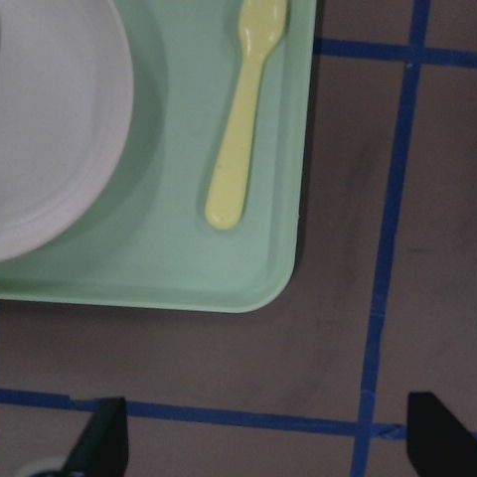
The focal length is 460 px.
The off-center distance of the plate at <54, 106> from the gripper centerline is 4.6 in to the left.
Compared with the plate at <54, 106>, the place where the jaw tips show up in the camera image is lower.
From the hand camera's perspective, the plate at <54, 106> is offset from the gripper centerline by 4.9 in up.
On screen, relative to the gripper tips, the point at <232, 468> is lower.
